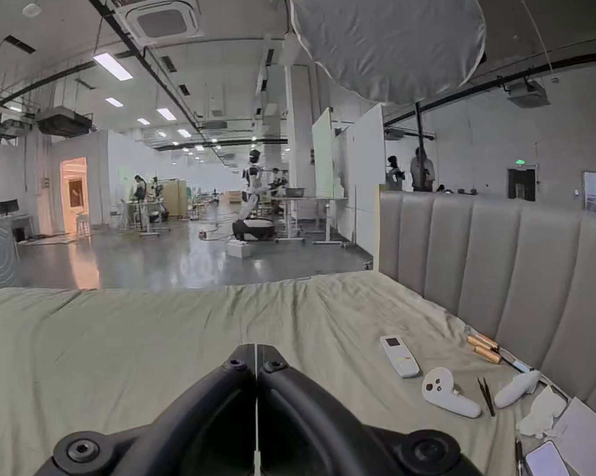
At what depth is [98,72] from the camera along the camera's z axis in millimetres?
4010

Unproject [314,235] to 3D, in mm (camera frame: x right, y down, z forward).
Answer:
(310, -49, 4667)

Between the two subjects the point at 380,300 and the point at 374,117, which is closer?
the point at 380,300

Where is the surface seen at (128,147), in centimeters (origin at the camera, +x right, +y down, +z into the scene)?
(-505.8, -283.6, 607.0)

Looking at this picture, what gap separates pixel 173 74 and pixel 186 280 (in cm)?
644.6

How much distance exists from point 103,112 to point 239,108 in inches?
168.19

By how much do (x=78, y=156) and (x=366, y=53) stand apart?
780.9 cm

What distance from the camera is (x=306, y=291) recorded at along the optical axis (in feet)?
2.95

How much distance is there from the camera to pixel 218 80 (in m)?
6.24

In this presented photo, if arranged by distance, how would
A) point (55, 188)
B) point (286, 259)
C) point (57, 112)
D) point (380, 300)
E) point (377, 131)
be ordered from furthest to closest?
point (55, 188), point (57, 112), point (286, 259), point (377, 131), point (380, 300)

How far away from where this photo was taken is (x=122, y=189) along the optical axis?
592.2cm

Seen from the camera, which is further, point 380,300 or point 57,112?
point 57,112

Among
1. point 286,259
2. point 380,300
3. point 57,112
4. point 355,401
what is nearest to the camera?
point 355,401

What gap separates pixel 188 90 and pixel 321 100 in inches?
163.04

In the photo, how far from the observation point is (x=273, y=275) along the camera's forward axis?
2.57 m

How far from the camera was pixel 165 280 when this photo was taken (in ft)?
7.89

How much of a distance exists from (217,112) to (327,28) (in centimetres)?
731.0

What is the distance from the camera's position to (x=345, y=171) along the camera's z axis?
3796mm

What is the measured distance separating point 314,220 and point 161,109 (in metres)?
5.54

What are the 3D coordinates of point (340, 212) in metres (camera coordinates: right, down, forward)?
(0.724, -0.426, 4.250)

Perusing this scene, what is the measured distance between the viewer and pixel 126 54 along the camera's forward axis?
9.714ft

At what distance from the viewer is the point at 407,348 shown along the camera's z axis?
0.52 metres

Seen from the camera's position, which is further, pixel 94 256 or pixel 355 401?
pixel 94 256
